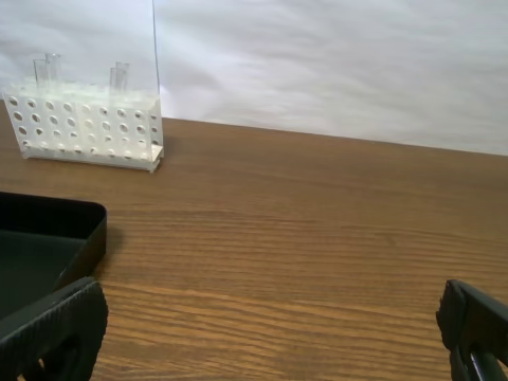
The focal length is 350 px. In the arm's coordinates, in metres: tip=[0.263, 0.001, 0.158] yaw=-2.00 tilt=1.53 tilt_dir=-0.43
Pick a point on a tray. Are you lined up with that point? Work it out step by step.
Tray: pixel (20, 242)
Spot straight below the gripper: below the image
Error right in the image ~ -0.235 m
Error up in the image ~ 0.188 m
Image right, in the arm's axes = (cos(yaw), sin(yaw)) = (cos(-2.00), sin(-2.00)) = (-0.416, -0.909)
Image up, in the arm's axes = (-sin(yaw), cos(yaw)) = (0.909, -0.416)
Move = error right * image right + error up * image up = -0.235 * (-0.416, -0.909) + 0.188 * (0.909, -0.416) = (0.269, 0.135) m
Target = tip + move = (0.263, 0.001) + (0.269, 0.135) = (0.532, 0.136) m
Length of the move = sqrt(0.269**2 + 0.135**2) = 0.301 m
Lined up (within 0.02 m)? 0.301 >= 0.02, so no
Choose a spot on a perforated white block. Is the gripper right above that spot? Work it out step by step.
Perforated white block: pixel (78, 123)
Spot straight below the gripper: below the image
Error right in the image ~ -0.249 m
Error up in the image ~ 0.354 m
Image right, in the arm's axes = (cos(yaw), sin(yaw)) = (cos(-2.00), sin(-2.00)) = (-0.416, -0.909)
Image up, in the arm's axes = (-sin(yaw), cos(yaw)) = (0.909, -0.416)
Move = error right * image right + error up * image up = -0.249 * (-0.416, -0.909) + 0.354 * (0.909, -0.416) = (0.425, 0.079) m
Target = tip + move = (0.263, 0.001) + (0.425, 0.079) = (0.688, 0.080) m
Length of the move = sqrt(0.425**2 + 0.079**2) = 0.432 m
Lined up (within 0.02 m)? 0.432 >= 0.02, so no
